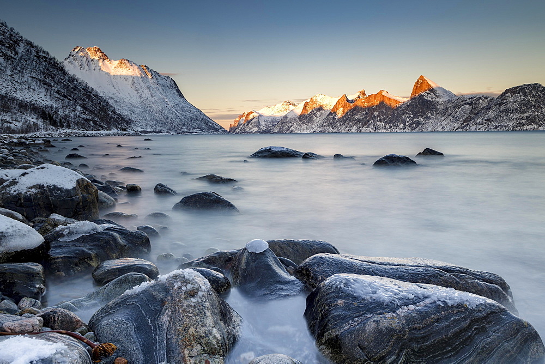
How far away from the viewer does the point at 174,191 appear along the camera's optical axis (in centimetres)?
1008

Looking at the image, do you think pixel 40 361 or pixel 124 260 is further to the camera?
pixel 124 260

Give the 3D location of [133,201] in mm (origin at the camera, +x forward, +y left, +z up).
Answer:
(8633, 3714, -533)

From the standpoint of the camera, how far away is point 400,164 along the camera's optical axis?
16016mm

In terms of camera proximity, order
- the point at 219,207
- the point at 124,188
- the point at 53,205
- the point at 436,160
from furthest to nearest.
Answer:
the point at 436,160
the point at 124,188
the point at 219,207
the point at 53,205

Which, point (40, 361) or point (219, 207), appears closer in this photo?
point (40, 361)

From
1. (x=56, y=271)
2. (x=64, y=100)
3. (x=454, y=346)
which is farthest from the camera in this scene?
(x=64, y=100)

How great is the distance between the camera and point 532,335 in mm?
2186

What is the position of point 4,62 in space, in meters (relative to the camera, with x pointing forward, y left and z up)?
(69.56, 57.91, 25.81)

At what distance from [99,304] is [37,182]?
388cm

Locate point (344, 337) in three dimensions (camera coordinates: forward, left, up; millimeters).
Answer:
(2160, -484, -1039)

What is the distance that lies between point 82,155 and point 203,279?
2623 centimetres

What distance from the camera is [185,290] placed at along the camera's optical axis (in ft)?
7.64

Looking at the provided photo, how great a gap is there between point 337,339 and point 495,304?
1.19 m

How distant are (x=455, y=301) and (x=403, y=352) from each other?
1.88 feet

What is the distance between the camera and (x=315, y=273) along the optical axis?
3119mm

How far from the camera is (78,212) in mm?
5773

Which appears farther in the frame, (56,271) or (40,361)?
(56,271)

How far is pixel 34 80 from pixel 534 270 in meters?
93.0

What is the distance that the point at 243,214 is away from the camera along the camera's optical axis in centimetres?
761

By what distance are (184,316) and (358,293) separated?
4.09 ft

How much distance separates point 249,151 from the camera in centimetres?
3397

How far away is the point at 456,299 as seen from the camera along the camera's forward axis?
2.29m
